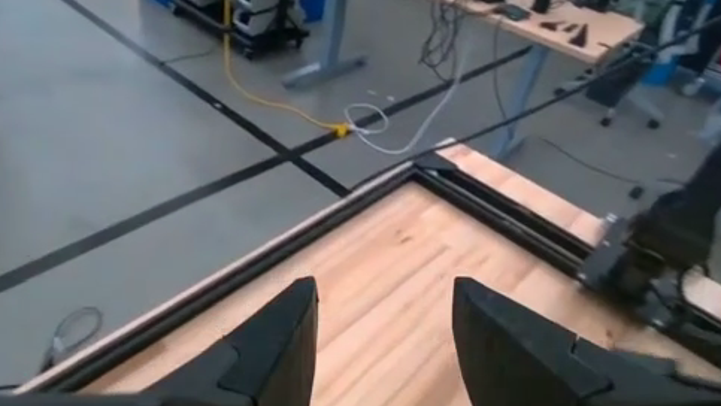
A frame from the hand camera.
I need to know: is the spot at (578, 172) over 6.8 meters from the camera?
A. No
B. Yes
A. No

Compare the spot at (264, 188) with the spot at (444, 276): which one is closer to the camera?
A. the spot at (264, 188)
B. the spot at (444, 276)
B. the spot at (444, 276)

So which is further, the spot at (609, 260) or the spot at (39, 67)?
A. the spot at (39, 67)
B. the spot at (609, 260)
A. the spot at (39, 67)

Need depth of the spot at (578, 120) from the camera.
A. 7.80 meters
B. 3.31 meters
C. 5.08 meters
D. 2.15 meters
B. 3.31 meters

